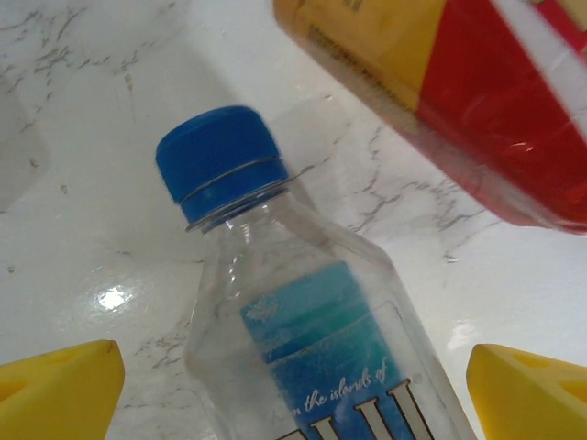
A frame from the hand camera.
I'd like the distance from the camera to the red-and-yellow labelled bottle at (x=459, y=102).
Options: 4.0 inches | 5.7 inches | 2.9 inches
2.9 inches
Left or right: where is the red-and-yellow labelled bottle at (x=459, y=102) relative to the jaws?
Options: right | left
right
how about the red-and-yellow labelled bottle at (x=459, y=102), up or down from the gripper axis in the gripper cam?
Options: up | down
up
